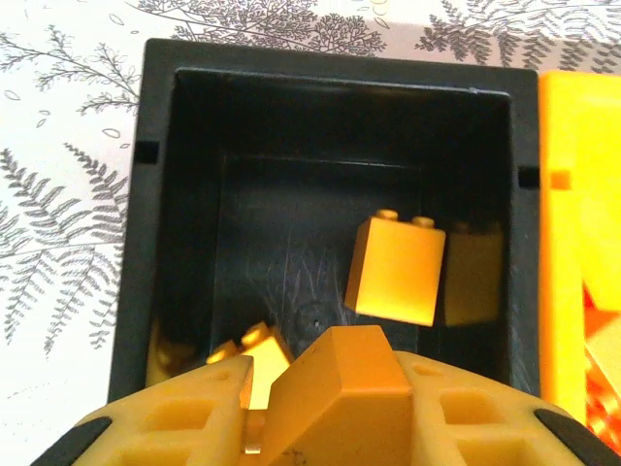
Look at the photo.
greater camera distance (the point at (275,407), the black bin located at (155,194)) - The black bin located at (155,194).
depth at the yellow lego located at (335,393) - 63 millimeters.
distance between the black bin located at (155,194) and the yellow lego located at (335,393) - 74 millimeters.
